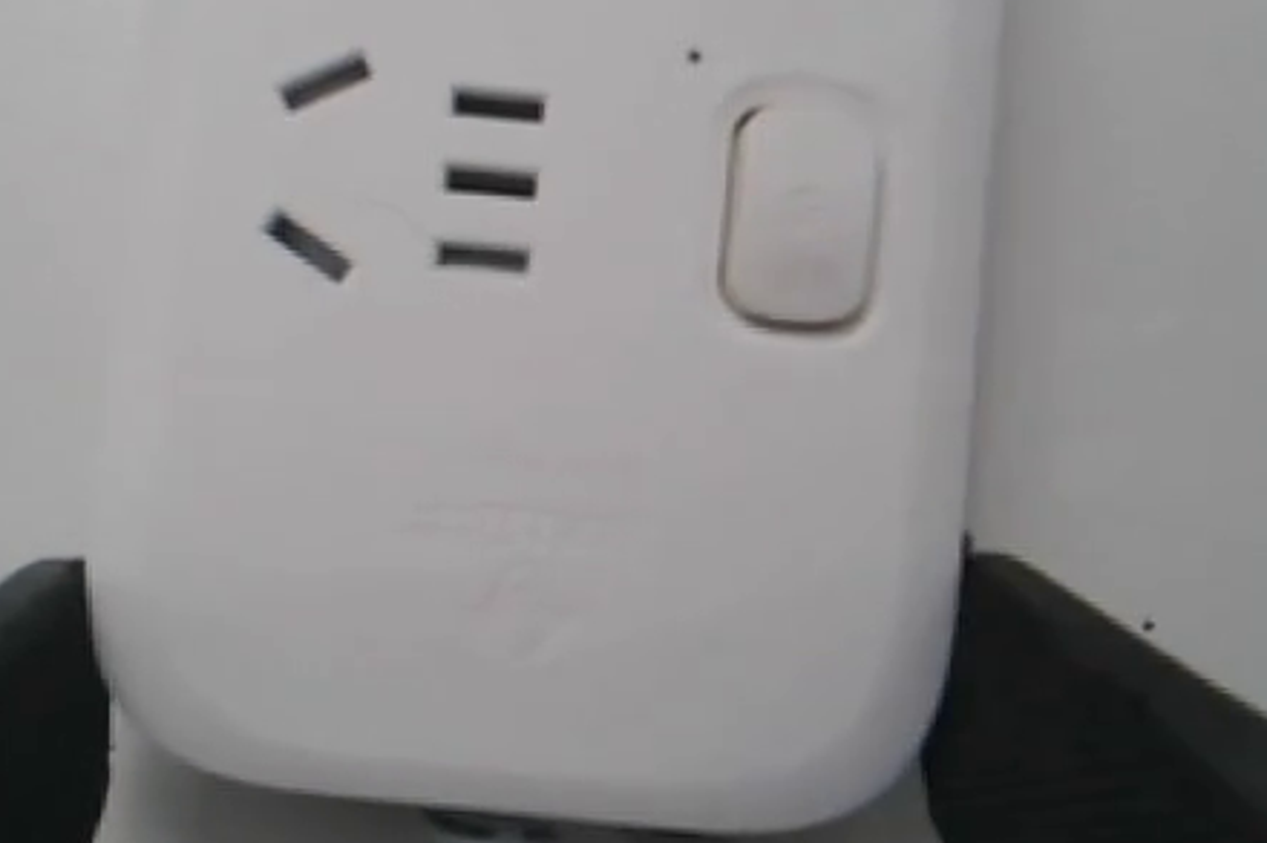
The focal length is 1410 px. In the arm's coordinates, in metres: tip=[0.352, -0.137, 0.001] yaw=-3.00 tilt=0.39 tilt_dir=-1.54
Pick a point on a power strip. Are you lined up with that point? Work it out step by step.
Power strip: at (548, 433)
Where the gripper would land: (530, 716)
Gap right in the picture ~ 0.000 m
Gap up in the picture ~ 0.024 m
Picture right, in the arm's axes = (cos(yaw), sin(yaw)) = (cos(-3.00), sin(-3.00)) = (-0.990, -0.141)
Picture up, in the arm's axes = (-sin(yaw), cos(yaw)) = (0.141, -0.990)
Move = gap right * picture right + gap up * picture up = 0.000 * (-0.990, -0.141) + 0.024 * (0.141, -0.990) = (0.003, -0.024) m
Goal = tip + move = (0.352, -0.137) + (0.003, -0.024) = (0.355, -0.161) m
Distance to move = sqrt(0.003**2 + (-0.024)**2) = 0.024 m
Lined up (within 0.02 m)? 0.024 >= 0.02, so no
